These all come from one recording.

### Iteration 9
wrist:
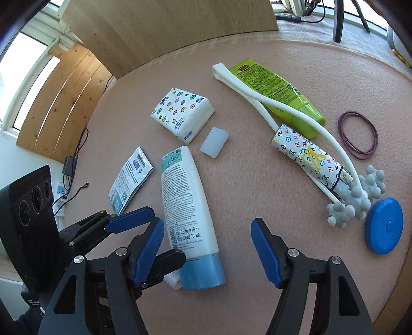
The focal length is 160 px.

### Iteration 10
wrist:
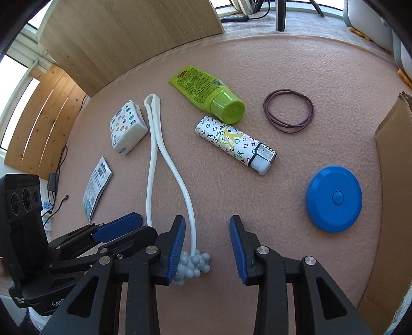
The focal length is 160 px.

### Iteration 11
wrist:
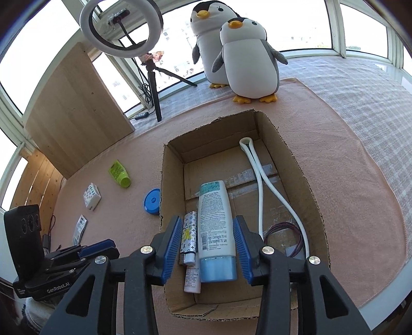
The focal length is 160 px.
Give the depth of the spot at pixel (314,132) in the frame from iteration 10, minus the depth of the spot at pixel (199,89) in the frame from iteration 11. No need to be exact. -36 centimetres
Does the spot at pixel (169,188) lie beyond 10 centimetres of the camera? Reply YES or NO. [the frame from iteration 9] YES
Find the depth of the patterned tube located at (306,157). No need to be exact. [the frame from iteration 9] Around 11 centimetres
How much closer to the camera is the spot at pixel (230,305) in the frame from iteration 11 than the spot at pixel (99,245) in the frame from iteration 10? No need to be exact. 4 centimetres
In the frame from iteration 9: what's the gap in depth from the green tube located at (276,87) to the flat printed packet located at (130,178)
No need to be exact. Around 7 centimetres
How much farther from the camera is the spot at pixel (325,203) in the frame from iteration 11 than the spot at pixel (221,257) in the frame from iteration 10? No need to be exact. 5 centimetres
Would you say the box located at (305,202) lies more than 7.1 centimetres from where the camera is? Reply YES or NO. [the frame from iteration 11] YES
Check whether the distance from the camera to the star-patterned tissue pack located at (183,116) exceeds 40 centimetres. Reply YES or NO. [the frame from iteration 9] NO
